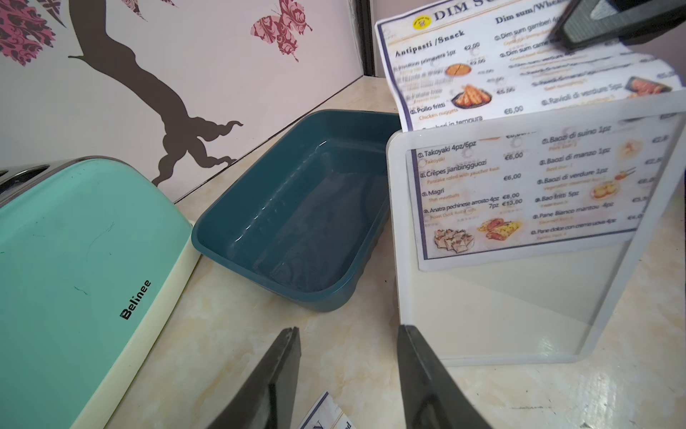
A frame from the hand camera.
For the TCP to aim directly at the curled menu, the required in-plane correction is 4.3in right and 1.5in up.
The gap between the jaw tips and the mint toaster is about 12.0in.
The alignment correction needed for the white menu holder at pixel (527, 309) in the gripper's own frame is 5.5in right and 2.5in down.
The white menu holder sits 7.3in from the camera.
